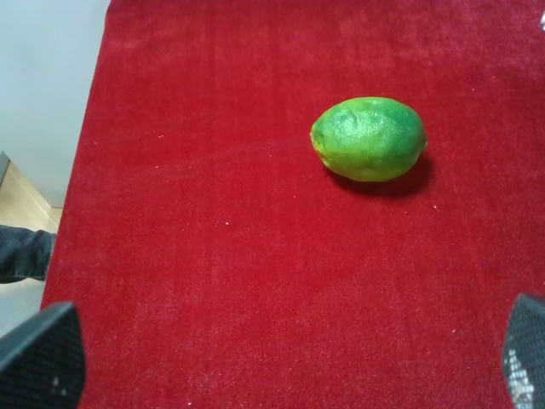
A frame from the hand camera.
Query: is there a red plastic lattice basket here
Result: No
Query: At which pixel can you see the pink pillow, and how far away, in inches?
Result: Not found
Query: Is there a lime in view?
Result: Yes
